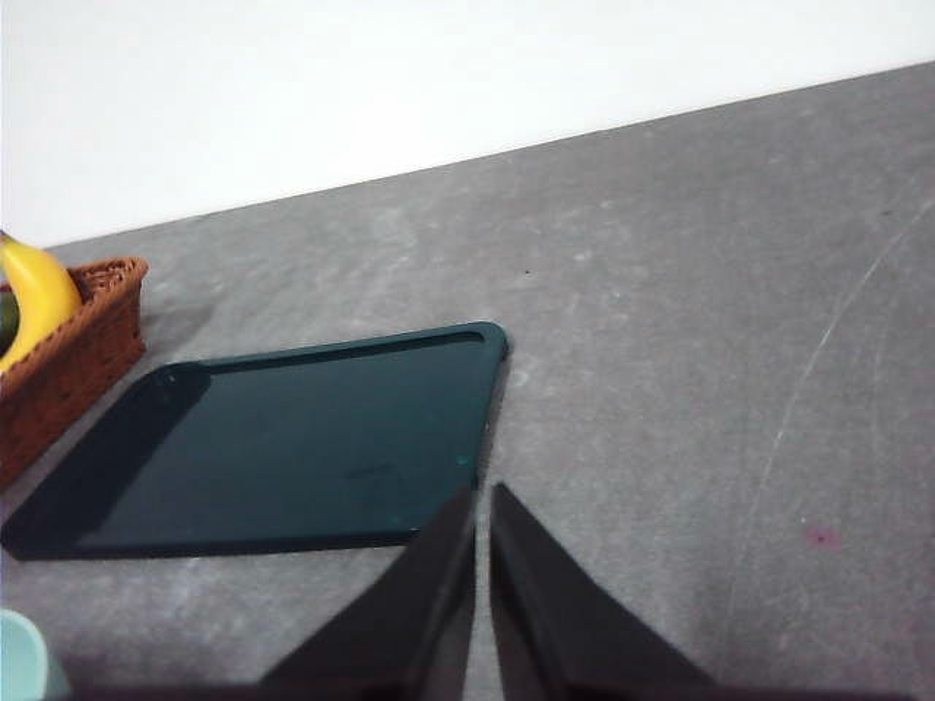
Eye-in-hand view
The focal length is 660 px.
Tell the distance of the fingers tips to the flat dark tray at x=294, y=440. I estimate 26.2 centimeters.
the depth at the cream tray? I can't tell, because I don't see any cream tray.
